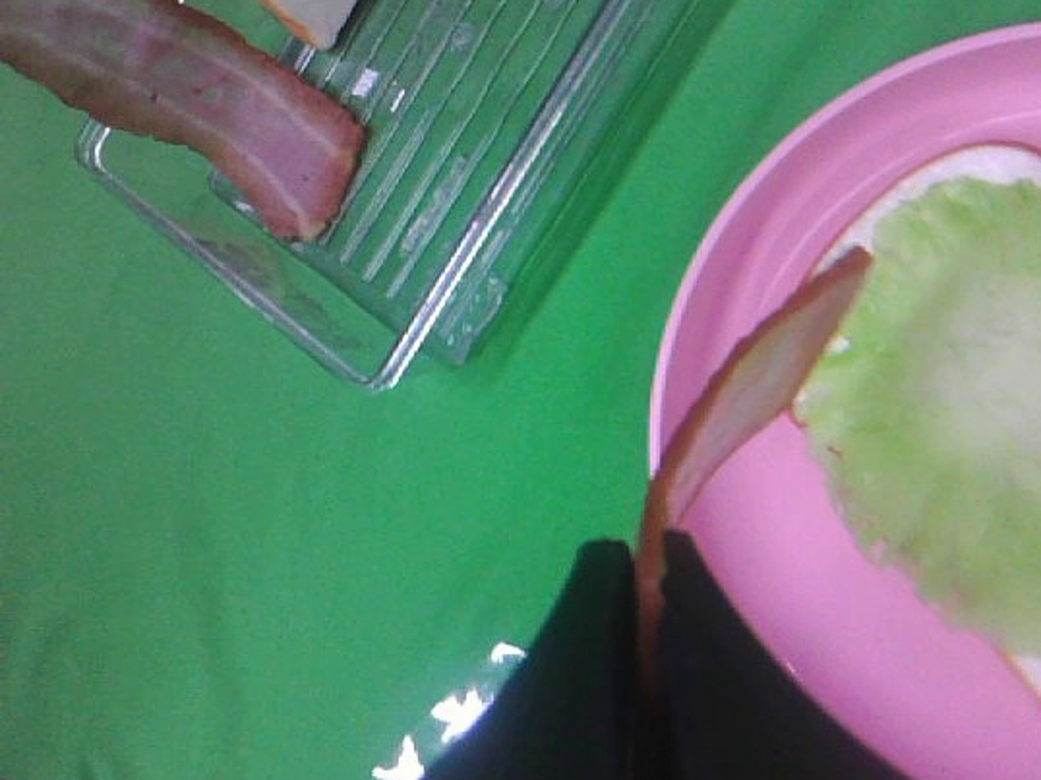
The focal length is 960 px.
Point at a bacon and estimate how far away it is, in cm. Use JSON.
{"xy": [130, 57], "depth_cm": 29.3}
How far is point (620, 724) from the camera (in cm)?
8.4
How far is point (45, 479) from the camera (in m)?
0.37
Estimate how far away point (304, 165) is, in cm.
32.8
